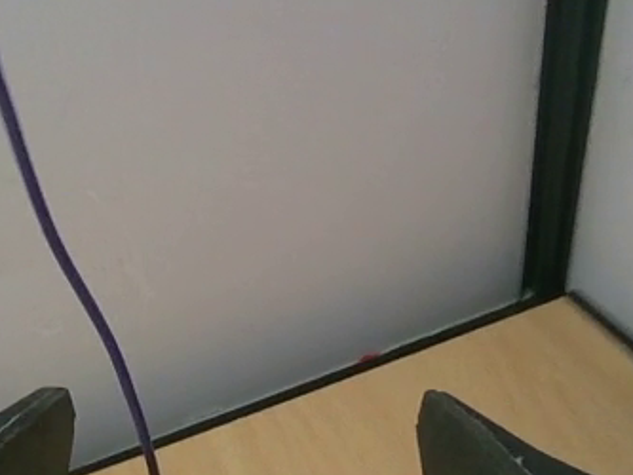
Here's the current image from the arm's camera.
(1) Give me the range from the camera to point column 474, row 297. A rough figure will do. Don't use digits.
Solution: sixty-four centimetres
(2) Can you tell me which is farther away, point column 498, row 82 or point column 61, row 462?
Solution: point column 498, row 82
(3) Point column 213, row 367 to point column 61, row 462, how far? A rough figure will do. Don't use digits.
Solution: forty-four centimetres
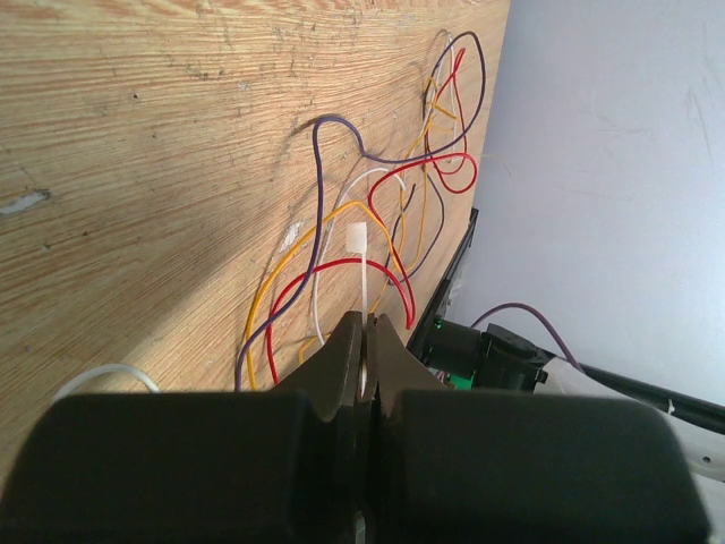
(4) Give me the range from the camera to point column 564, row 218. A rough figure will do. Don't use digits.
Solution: seventy-two centimetres
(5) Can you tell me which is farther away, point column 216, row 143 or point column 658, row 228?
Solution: point column 658, row 228
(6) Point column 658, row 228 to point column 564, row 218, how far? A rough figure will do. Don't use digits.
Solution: thirteen centimetres
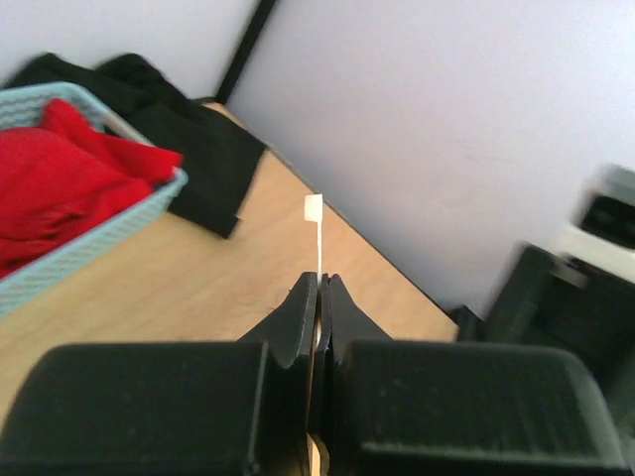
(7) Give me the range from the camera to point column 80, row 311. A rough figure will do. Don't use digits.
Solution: forty-three centimetres
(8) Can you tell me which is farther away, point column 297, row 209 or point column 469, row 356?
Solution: point column 297, row 209
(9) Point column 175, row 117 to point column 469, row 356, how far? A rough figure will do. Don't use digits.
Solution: sixty-seven centimetres
